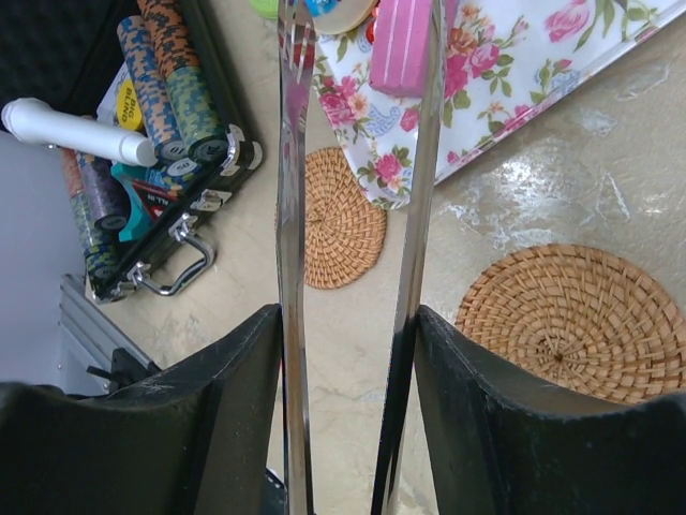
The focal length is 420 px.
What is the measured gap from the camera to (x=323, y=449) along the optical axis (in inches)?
12.41

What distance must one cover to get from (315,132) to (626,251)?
0.682ft

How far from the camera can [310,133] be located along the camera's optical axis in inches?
12.03

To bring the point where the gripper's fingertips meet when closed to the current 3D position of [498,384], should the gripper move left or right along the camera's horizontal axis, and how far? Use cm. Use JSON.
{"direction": "right", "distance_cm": 2.9}

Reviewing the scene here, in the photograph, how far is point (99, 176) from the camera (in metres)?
0.442

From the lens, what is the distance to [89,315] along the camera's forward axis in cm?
57.3

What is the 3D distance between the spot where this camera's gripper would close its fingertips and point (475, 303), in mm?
106

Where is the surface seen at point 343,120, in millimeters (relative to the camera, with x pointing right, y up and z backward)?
(-5, 92, -272)

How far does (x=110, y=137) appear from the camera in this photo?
380 millimetres

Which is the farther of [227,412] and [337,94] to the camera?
[337,94]

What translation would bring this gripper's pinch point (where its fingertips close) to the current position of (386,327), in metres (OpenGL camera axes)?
(0.024, -0.023, -0.125)

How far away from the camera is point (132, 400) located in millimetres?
65

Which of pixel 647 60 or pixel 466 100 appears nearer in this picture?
pixel 647 60

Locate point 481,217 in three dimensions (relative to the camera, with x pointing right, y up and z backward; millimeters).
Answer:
(71, 26, -231)

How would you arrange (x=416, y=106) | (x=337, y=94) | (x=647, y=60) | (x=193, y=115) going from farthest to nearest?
(x=193, y=115)
(x=337, y=94)
(x=416, y=106)
(x=647, y=60)

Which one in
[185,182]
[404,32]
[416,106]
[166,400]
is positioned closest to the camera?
[166,400]

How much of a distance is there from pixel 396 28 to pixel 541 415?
0.221 meters

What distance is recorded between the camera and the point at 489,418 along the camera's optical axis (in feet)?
0.219

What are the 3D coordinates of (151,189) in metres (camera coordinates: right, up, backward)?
(-0.184, 0.069, -0.387)

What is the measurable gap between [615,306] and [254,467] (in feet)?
0.558

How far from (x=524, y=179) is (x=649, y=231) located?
6.0 cm

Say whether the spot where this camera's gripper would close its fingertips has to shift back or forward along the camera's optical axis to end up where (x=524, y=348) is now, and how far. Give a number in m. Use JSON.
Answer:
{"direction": "forward", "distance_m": 0.066}

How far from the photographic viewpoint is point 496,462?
0.064 metres

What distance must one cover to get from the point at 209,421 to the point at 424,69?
205 millimetres

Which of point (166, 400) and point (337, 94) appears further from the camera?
point (337, 94)

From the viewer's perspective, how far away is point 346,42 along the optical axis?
0.905 ft
